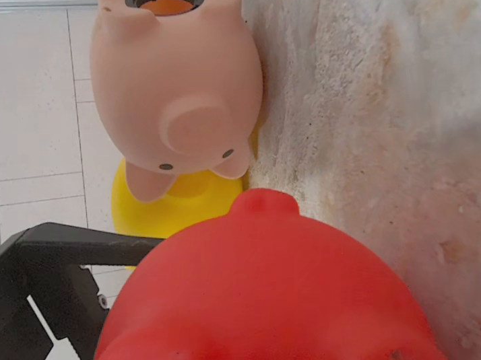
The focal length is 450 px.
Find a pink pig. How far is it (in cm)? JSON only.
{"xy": [175, 53], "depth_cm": 23.5}
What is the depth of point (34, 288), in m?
0.196
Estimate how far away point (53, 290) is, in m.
0.197
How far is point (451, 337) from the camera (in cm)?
13.3
